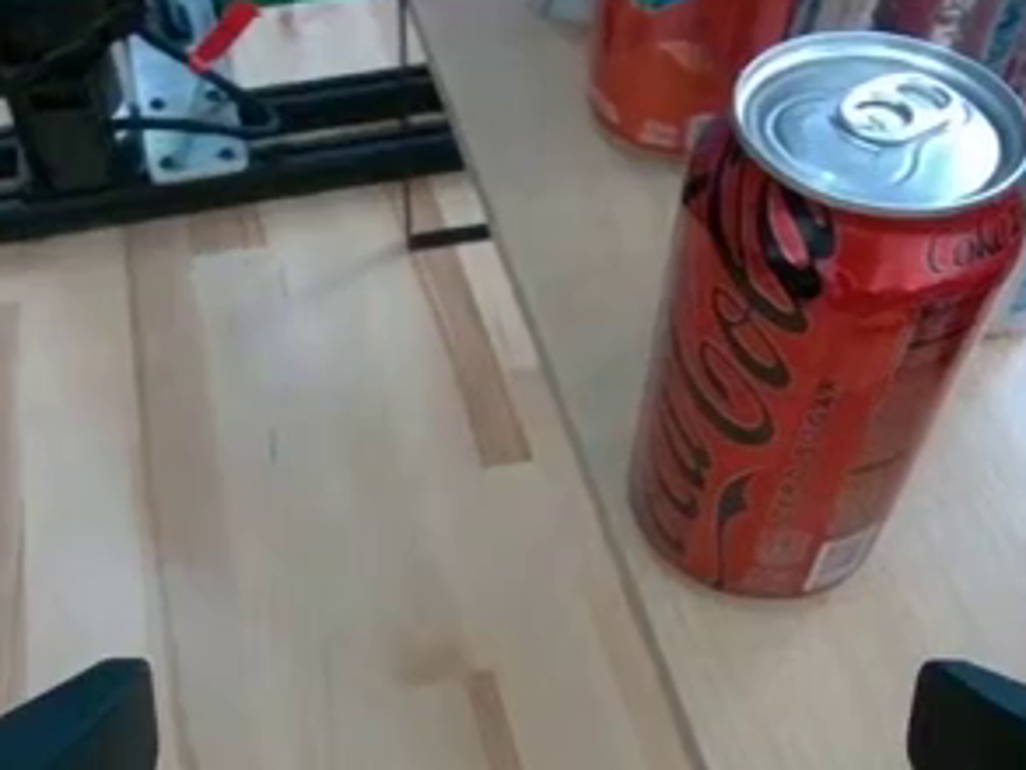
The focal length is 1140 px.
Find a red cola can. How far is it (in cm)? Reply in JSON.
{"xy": [814, 306], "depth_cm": 20.3}
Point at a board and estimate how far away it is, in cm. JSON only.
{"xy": [1024, 638], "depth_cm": 28.1}
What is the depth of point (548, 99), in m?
0.413
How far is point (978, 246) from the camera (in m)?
0.198
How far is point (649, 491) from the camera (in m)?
0.286
